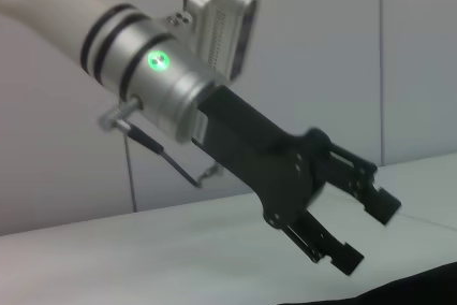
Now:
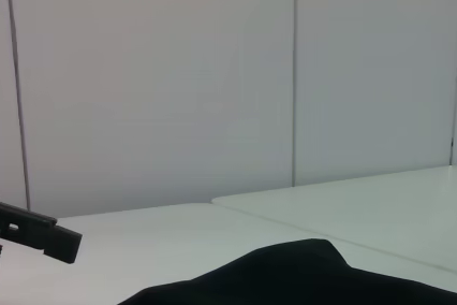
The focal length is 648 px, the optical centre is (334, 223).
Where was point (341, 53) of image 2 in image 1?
[428, 24]
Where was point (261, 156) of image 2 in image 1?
[349, 136]
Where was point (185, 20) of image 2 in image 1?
[269, 7]
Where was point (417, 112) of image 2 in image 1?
out of view
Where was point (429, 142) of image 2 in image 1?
out of view
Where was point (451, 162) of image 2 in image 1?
out of view
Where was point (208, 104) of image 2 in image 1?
[296, 88]
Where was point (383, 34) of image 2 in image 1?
out of view
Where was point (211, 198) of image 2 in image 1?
hidden
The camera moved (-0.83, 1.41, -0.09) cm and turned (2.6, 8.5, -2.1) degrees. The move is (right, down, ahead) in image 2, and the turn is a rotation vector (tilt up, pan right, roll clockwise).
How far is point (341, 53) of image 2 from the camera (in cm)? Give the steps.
In image 1: (428, 24)
Lens distortion: small
Without the rotation = (428, 24) rotated by (-2.6, -8.5, 2.1) degrees = (337, 60)
Parallax in y = 60 - 53 = 7 px, too small to triangulate
Depth by eye ≈ 106.9 cm
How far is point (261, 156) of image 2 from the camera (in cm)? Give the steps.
In image 1: (349, 136)
Lens distortion: small
Without the rotation = (349, 136) rotated by (-2.6, -8.5, 2.1) degrees = (255, 164)
Parallax in y = 164 - 156 = 8 px, too small to triangulate
Depth by eye ≈ 100.8 cm
